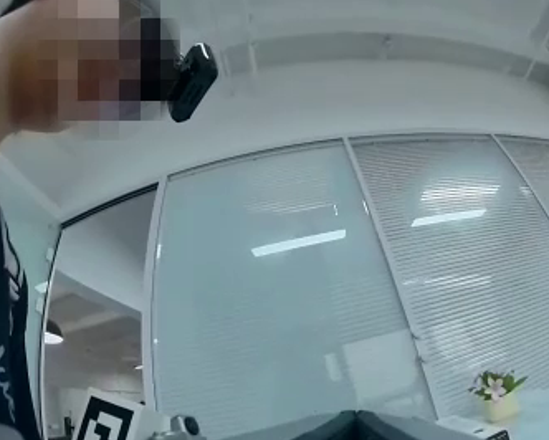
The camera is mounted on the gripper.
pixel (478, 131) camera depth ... 4.6 ft
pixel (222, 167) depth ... 5.2 ft
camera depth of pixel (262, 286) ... 3.5 ft
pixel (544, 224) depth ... 3.0 ft
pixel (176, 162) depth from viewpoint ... 5.6 ft
